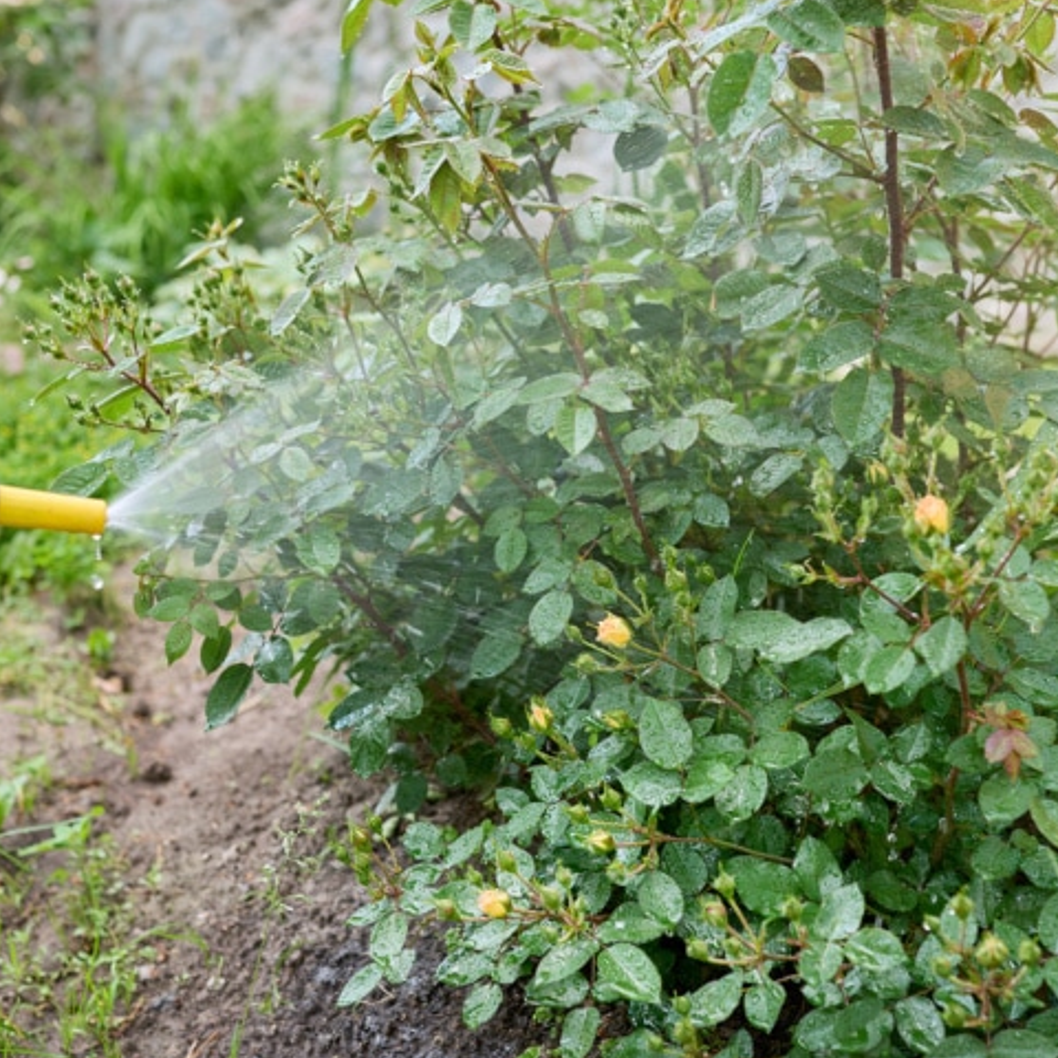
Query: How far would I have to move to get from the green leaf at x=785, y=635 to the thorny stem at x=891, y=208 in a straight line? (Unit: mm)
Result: That's roughly 242 mm.
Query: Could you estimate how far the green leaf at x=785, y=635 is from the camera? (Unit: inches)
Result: About 37 in from the camera.
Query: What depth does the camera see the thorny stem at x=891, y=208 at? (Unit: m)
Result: 1.01 m.
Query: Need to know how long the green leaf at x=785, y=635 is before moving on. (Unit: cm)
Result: around 6 cm
